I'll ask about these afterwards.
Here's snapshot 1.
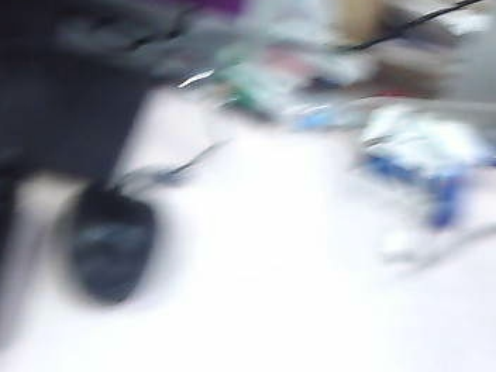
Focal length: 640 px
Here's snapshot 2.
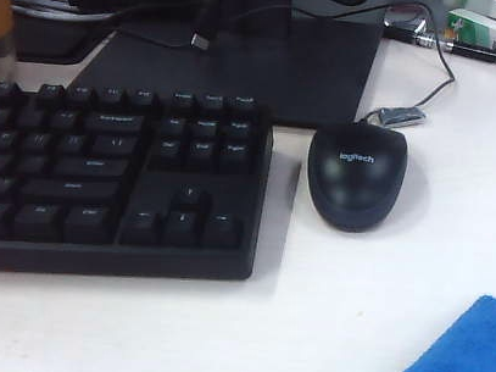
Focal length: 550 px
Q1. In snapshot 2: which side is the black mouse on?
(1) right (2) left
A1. 1

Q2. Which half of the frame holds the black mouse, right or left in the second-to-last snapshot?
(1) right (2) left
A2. 2

